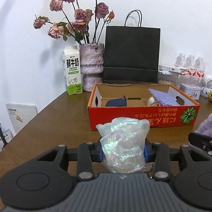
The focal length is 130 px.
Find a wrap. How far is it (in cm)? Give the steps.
Location: (123, 142)
Opposite edges: (101, 145), (144, 145)
Apparent size = 144 − 101 = 43 px
Actual size ≈ 3.8 cm
Depth = focal length × actual size / apparent size = 130 × 3.8 / 43 = 11.5 cm
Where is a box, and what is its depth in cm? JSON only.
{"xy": [142, 114], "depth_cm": 33.4}
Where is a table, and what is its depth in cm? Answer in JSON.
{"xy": [55, 129], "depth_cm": 33.7}
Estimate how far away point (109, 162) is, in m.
0.10
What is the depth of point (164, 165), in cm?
6.9
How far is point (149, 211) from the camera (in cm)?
3.6
